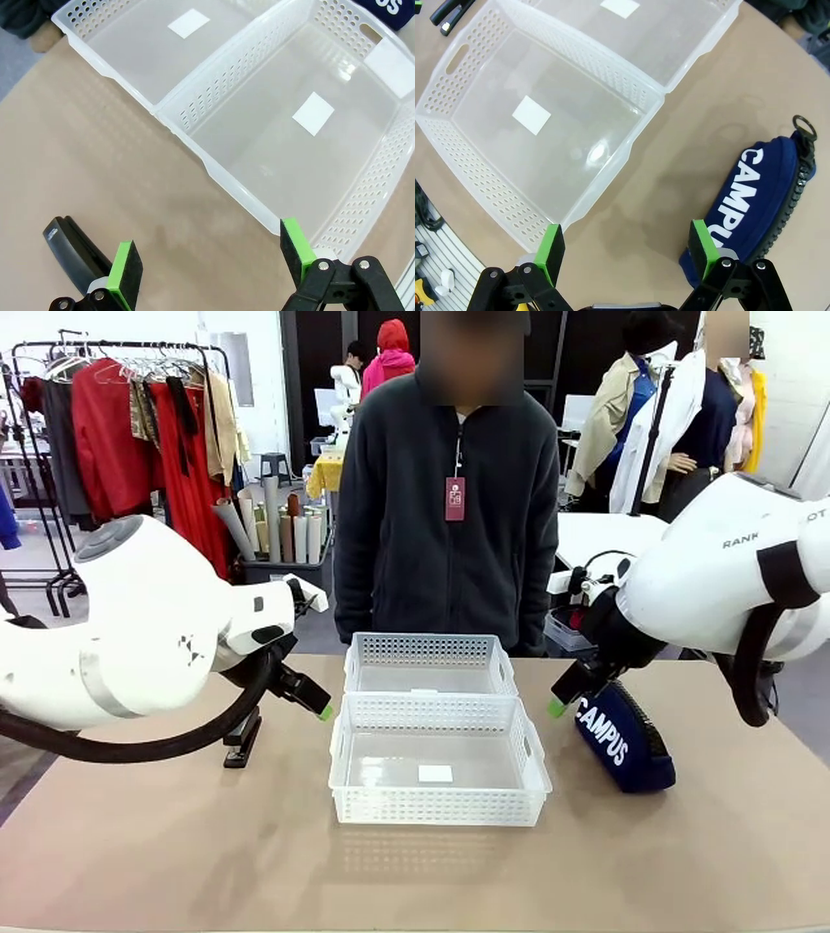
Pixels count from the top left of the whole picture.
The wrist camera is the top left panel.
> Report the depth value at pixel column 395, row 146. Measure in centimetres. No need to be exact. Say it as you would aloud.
twenty-six centimetres
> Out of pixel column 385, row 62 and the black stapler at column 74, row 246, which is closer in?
the black stapler at column 74, row 246
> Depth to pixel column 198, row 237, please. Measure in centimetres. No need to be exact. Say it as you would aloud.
twenty-eight centimetres
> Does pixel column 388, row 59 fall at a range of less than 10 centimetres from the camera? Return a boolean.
false
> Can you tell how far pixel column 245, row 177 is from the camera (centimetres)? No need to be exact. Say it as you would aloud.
thirty centimetres
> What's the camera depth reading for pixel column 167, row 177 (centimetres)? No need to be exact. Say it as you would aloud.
twenty-nine centimetres
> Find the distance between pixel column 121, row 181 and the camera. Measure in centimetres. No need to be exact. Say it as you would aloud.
twenty-eight centimetres
